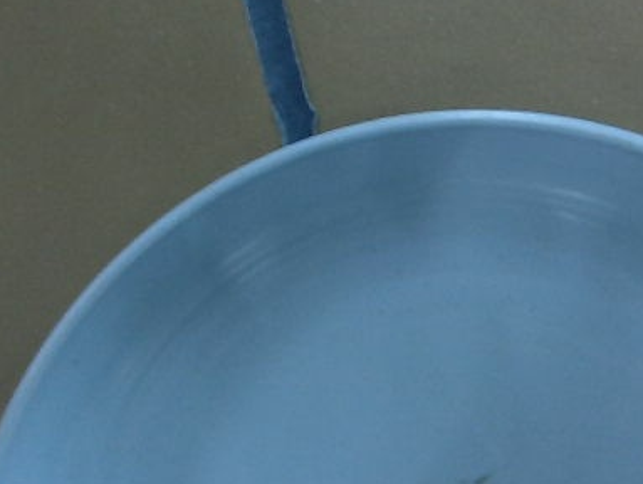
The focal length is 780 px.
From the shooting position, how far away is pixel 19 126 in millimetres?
196

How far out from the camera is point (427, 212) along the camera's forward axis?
0.167 meters

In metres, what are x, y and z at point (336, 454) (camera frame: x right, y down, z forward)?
(0.003, 0.047, 0.172)

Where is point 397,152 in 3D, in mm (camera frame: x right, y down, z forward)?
(16, -18, 159)

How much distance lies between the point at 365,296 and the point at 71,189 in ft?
0.251

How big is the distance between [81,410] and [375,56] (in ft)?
0.335

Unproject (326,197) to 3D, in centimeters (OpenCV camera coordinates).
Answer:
(0.1, -0.9, 16.5)

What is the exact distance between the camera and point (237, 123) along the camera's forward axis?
0.187m

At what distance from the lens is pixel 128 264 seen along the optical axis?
0.161 meters

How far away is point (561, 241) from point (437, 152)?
3.4cm

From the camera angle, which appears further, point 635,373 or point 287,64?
point 287,64

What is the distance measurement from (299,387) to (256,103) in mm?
68

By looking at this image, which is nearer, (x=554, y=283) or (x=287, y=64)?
(x=554, y=283)

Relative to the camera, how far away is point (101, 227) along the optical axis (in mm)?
191

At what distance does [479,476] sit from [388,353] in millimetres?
33

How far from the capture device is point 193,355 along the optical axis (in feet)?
0.573

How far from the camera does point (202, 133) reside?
189 millimetres

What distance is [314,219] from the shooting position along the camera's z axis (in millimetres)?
168

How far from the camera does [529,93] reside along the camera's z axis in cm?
17.7

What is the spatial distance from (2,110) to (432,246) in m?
0.111
